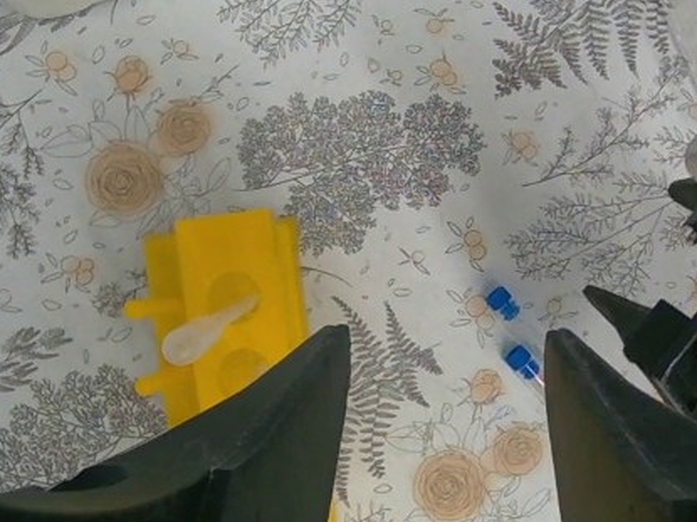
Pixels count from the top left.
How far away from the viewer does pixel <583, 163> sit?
39.1 centimeters, roughly.
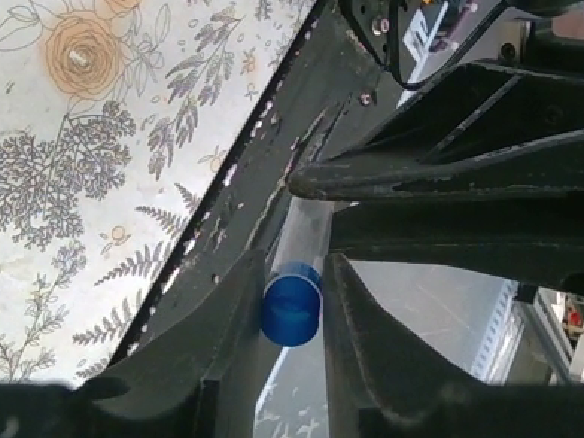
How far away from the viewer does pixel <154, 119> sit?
33.7 centimeters, roughly.
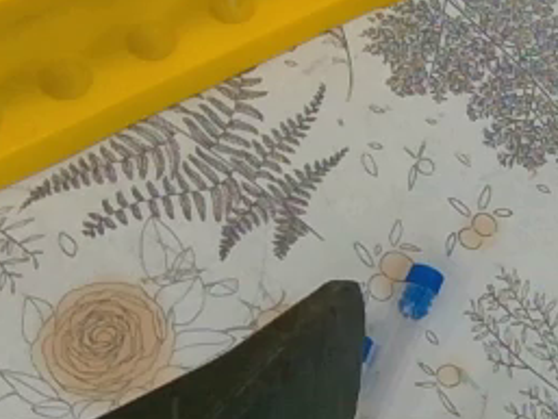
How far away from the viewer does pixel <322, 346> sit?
12.6 centimeters, roughly.
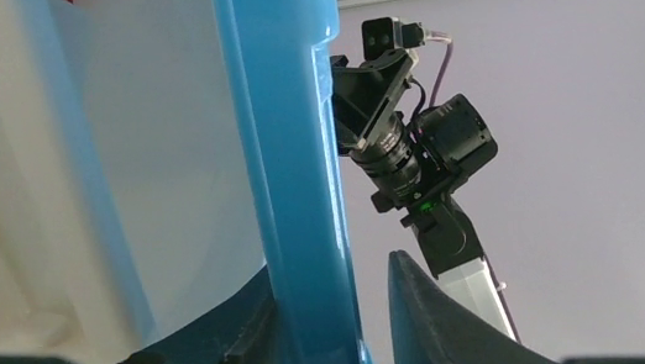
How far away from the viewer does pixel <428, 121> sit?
51.1 centimeters, roughly.
